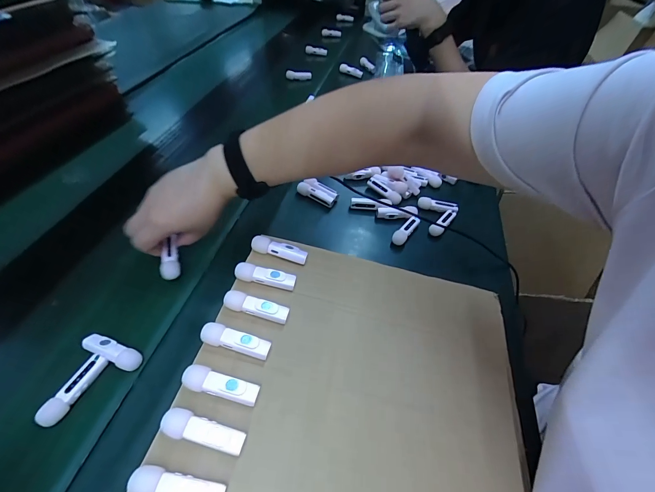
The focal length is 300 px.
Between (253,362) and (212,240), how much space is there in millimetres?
188

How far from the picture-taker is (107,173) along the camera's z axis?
55.7 centimetres

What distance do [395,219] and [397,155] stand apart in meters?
0.199

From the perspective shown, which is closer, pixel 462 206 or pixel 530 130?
pixel 530 130

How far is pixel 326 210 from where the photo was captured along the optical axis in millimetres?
489

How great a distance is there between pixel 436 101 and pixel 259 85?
0.661m

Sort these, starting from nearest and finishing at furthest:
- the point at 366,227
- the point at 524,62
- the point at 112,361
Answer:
the point at 112,361, the point at 366,227, the point at 524,62

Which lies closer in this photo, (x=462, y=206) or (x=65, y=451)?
(x=65, y=451)

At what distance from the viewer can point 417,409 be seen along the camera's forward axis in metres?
0.270

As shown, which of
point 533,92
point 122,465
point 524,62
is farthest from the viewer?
point 524,62

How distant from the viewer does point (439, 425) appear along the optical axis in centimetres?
26.3

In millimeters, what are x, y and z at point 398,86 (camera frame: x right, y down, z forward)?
(64, -143, 273)

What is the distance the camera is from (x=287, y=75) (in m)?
0.787

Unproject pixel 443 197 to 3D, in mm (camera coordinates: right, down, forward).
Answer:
(193, -80, 504)

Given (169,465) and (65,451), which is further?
(65,451)

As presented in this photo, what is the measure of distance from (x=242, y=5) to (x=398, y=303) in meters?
1.386

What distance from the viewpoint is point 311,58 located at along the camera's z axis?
93.2 cm

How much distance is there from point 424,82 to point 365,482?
1.091 ft

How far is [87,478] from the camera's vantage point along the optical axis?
0.844 feet

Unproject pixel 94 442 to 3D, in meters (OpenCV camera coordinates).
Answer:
(-0.210, 0.177, 0.274)

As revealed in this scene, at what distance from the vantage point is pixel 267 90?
81.4 centimetres

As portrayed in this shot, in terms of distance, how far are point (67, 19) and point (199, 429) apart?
2.353 ft

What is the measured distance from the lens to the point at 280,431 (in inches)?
9.79
